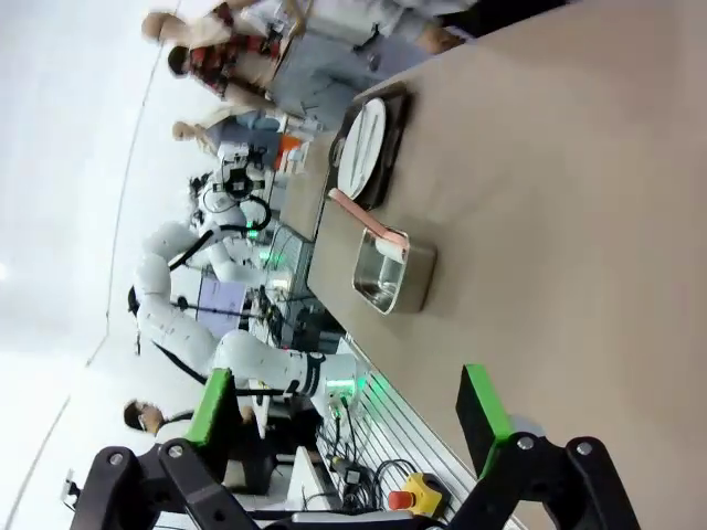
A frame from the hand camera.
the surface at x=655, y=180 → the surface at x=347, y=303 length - 69.5 cm.
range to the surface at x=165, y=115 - 424.3 cm.
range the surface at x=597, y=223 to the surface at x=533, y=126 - 16.6 cm.
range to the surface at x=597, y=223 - 33.7 cm.
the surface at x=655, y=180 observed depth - 27.7 cm.
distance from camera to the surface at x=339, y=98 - 159.5 cm.
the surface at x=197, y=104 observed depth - 434.4 cm.
